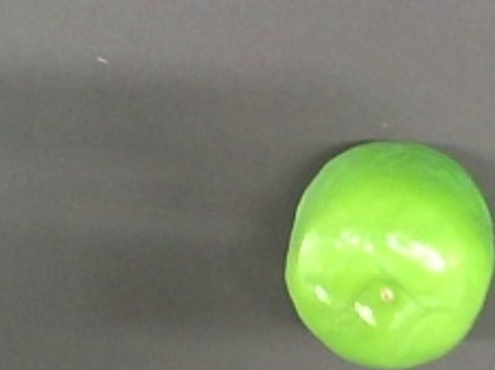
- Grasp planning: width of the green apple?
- 7.1 cm
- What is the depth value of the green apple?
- 27.9 cm
